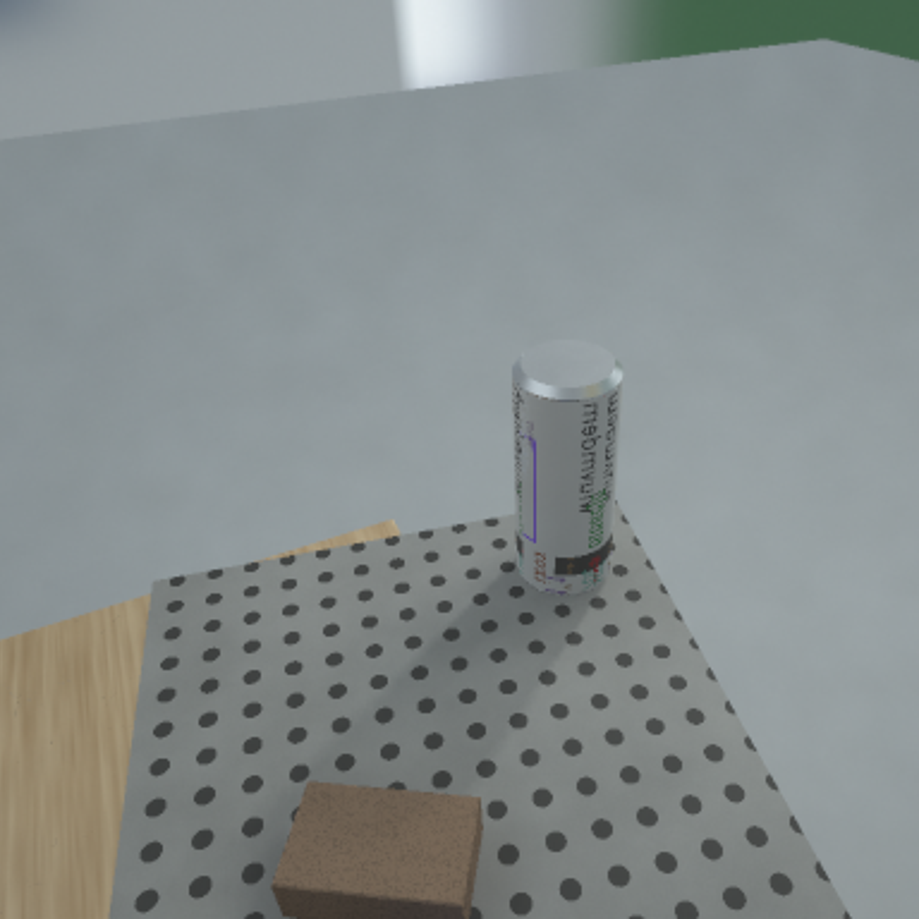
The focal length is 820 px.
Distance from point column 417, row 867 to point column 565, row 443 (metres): 0.187
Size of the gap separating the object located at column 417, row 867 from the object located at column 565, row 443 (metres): 0.134
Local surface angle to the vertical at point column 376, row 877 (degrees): 90
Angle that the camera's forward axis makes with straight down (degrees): 53
